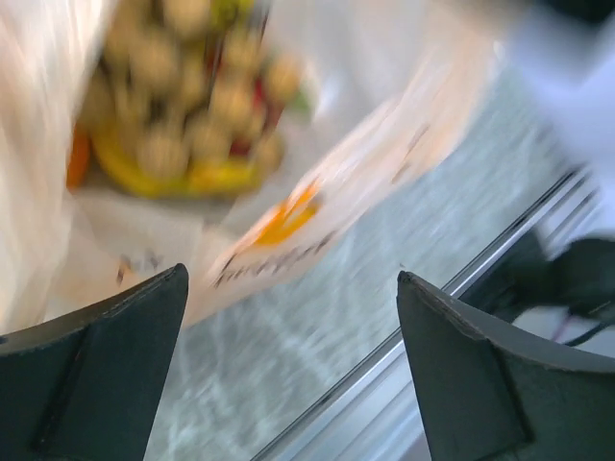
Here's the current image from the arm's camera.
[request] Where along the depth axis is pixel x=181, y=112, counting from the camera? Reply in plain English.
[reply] Its depth is about 20.6 cm.
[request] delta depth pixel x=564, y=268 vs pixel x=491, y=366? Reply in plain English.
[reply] Just about 31.4 cm.
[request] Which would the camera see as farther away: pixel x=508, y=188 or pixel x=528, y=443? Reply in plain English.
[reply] I'd go with pixel x=508, y=188.
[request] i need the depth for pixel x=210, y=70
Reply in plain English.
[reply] Depth: 20.9 cm.
